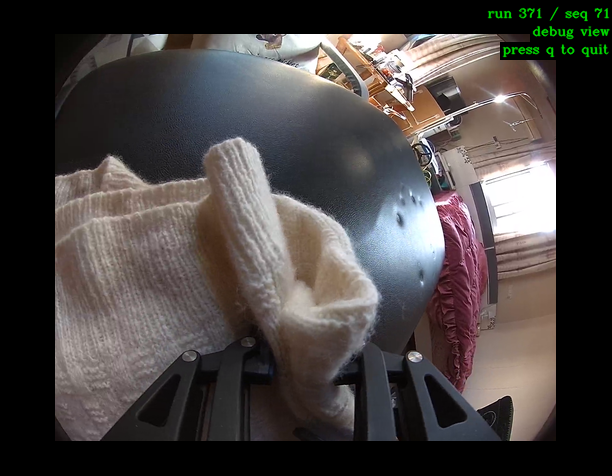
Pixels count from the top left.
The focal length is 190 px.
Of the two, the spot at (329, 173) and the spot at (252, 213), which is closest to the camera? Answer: spot at (252, 213)
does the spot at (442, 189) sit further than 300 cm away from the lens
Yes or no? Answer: no
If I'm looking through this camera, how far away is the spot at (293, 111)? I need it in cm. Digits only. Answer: 21.9
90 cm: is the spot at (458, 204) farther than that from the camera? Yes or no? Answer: yes
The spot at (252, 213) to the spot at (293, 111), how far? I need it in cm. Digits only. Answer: 20.4
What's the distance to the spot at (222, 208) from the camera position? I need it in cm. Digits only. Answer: 8.7
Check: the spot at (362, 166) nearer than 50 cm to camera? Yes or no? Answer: yes
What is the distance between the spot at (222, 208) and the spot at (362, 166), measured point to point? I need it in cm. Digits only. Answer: 25.5
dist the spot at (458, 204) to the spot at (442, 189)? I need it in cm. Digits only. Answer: 93.5
